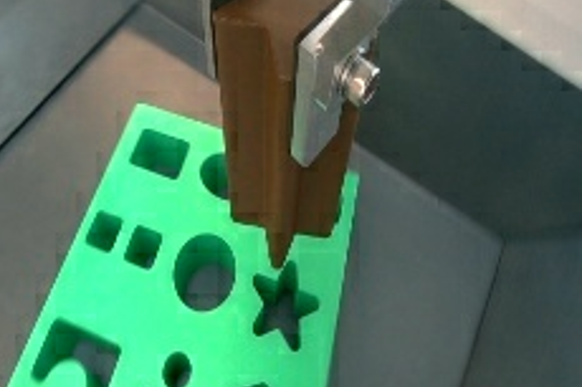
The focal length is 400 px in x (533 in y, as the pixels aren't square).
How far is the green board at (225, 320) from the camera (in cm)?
32.5
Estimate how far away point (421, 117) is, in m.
0.379
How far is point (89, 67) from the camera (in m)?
0.501
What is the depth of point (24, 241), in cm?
40.1
